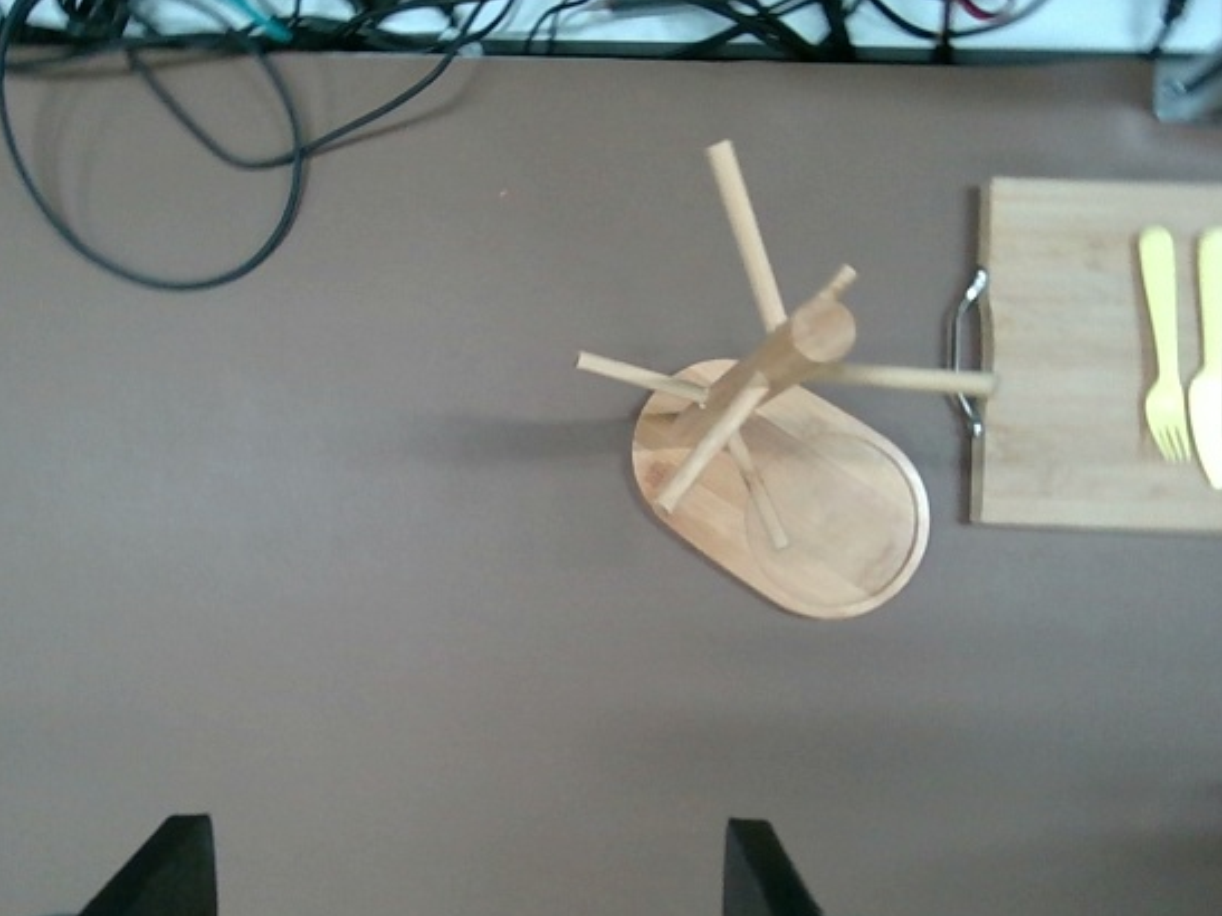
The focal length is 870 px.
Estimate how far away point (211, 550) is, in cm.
61.3
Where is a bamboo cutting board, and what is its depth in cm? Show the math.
Location: (1064, 459)
Endpoints: (1100, 528), (1110, 182)
Apparent size = sqrt((1110 - 1100)^2 + (528 - 182)^2) = 346 px
Physical size: about 23.8 cm
Depth = focal length * physical size / apparent size = 870 * 23.8 / 346 = 59.8 cm
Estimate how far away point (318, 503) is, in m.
0.612
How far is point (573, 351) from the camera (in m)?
0.611
